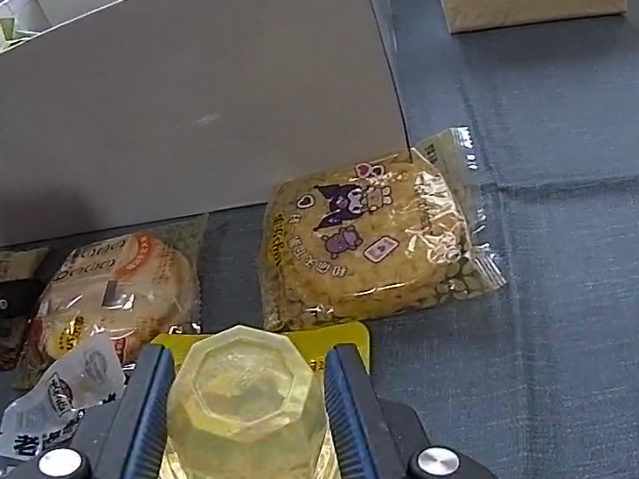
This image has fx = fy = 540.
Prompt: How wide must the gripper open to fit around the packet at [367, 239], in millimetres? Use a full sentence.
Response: The packet at [367, 239] is approximately 95mm in width.

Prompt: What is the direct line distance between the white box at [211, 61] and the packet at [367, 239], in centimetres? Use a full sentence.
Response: The direct distance between the white box at [211, 61] and the packet at [367, 239] works out to 9.6cm.

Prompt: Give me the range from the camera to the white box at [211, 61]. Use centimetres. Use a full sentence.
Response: The white box at [211, 61] sits 21.7cm from the camera.

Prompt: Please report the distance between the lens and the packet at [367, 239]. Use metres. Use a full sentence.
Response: Looking through the camera, the packet at [367, 239] is about 0.205m away.

